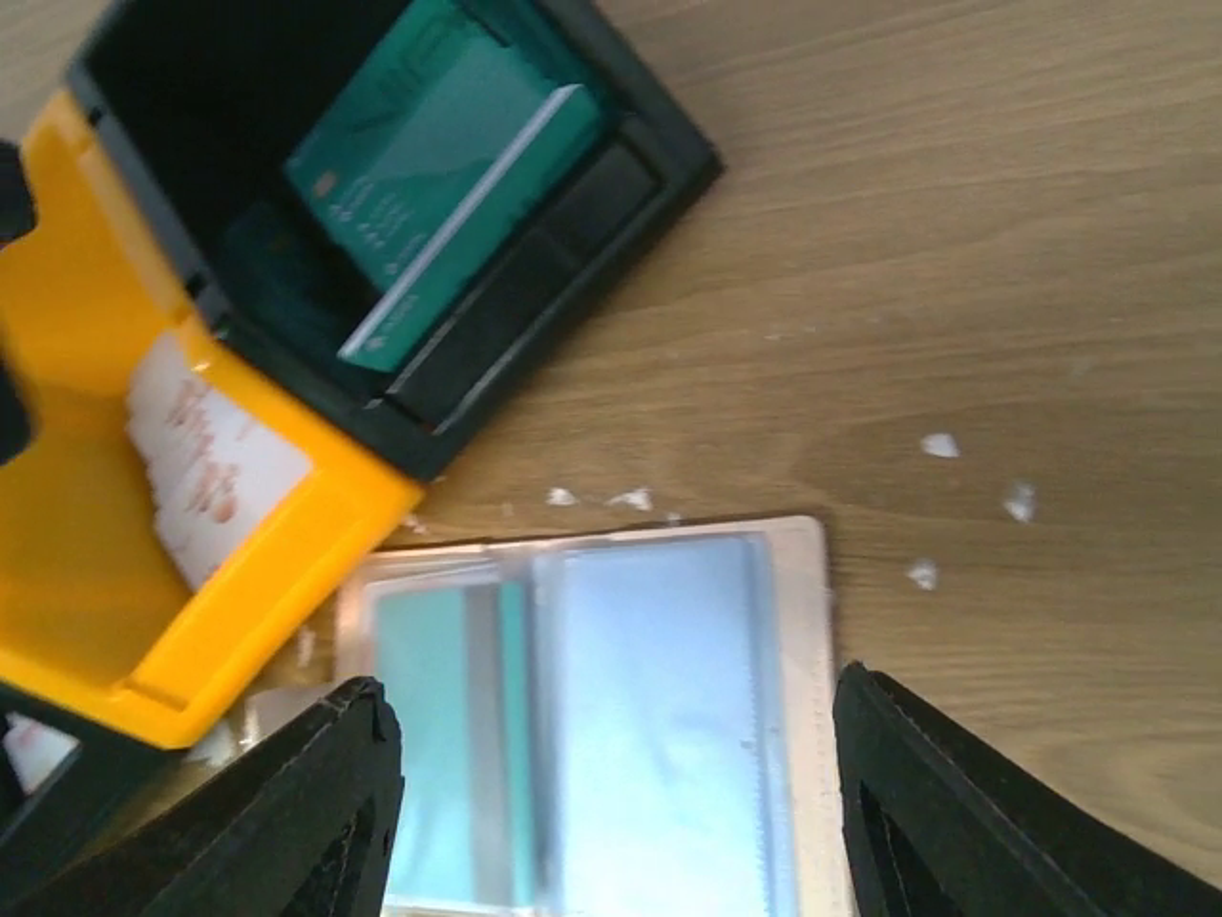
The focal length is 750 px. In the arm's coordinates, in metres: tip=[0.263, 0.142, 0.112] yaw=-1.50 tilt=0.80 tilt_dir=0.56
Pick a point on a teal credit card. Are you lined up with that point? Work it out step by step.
Teal credit card: pixel (447, 134)
Where the gripper would land if lowered straight down: (796, 677)
Offset right in the image ≈ -0.104 m
Offset up in the image ≈ 0.178 m
Image right, in the arm's axes = (cos(yaw), sin(yaw)) = (cos(-1.50), sin(-1.50)) = (0.071, -0.997)
Image up, in the arm's axes = (-sin(yaw), cos(yaw)) = (0.997, 0.071)
Move = offset right × image right + offset up × image up = -0.104 × (0.071, -0.997) + 0.178 × (0.997, 0.071) = (0.170, 0.116) m
Target = tip + move = (0.263, 0.142) + (0.170, 0.116) = (0.433, 0.258) m
Distance to move = √(0.170² + 0.116²) = 0.206 m
Lined up (within 0.02 m)? 0.206 ≥ 0.02, so no
